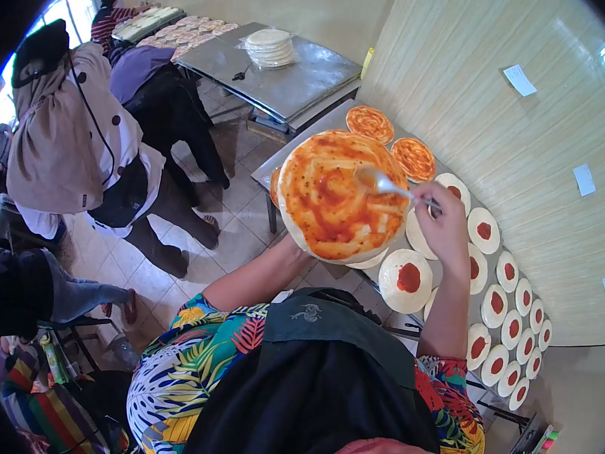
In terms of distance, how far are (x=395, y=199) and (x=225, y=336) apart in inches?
11.93

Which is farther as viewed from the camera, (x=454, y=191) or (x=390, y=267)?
(x=454, y=191)

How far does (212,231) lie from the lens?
49.88 inches

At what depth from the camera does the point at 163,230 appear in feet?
4.60

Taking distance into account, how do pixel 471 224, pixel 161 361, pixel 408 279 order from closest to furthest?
1. pixel 161 361
2. pixel 408 279
3. pixel 471 224

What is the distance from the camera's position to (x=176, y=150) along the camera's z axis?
1703mm

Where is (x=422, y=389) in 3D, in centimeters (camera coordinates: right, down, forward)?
(13.8, 18.9, 19.5)

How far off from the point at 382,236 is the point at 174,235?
1502mm

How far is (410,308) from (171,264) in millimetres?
1235

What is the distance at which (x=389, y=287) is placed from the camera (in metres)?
0.65

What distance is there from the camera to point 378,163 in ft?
1.10

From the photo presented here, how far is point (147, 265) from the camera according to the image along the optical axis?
1.32m

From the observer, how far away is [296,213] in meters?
0.31

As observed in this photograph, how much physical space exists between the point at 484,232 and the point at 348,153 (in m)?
0.81

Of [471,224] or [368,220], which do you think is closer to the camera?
[368,220]

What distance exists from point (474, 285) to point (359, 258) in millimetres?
647

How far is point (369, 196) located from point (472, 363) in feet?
2.96

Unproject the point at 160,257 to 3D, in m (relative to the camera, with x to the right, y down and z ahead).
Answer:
(-0.755, 0.151, 1.059)

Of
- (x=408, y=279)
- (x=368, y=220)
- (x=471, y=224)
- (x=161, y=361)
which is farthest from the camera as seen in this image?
(x=471, y=224)

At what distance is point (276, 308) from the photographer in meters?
0.29

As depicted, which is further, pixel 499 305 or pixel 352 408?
pixel 499 305

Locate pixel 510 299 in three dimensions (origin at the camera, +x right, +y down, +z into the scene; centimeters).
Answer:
(99.3, 33.5, 73.3)

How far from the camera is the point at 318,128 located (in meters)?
0.83
